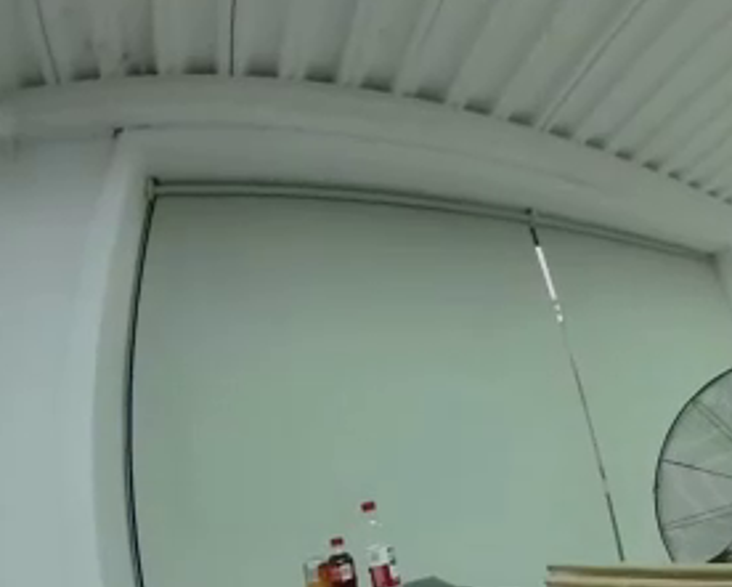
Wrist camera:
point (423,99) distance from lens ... 6.3 feet
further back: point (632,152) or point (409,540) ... point (632,152)
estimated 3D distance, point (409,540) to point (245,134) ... 5.4 feet
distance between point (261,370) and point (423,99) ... 4.7 feet
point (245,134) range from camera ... 5.6 feet
